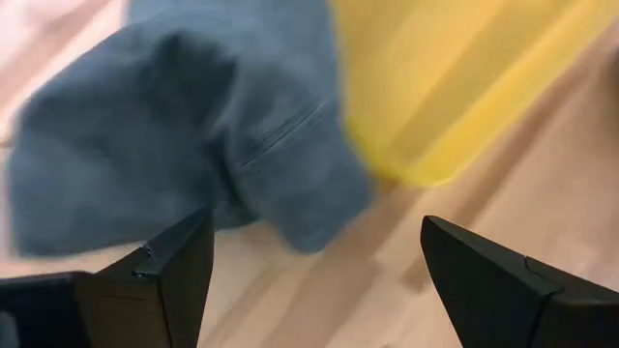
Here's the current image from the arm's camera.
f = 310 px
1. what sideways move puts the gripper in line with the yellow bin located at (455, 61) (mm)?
102 right
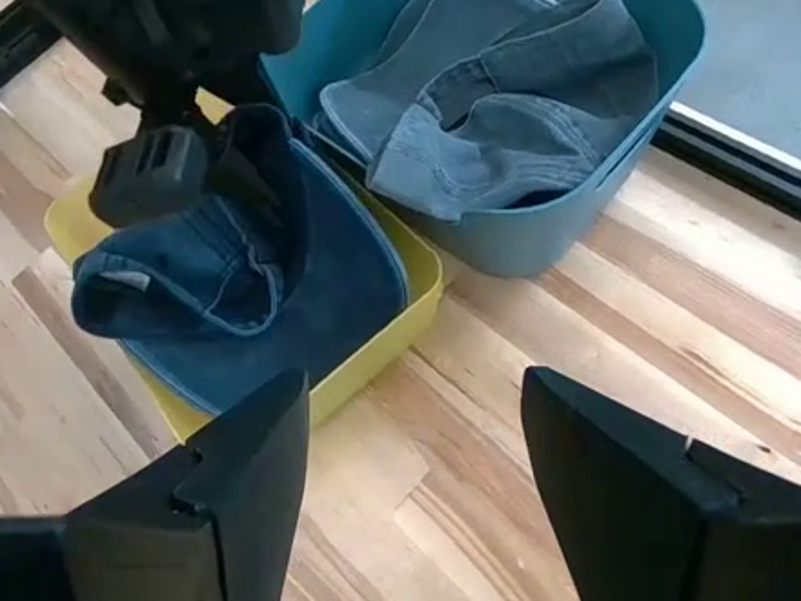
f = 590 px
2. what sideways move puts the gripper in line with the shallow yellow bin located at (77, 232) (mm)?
237 left
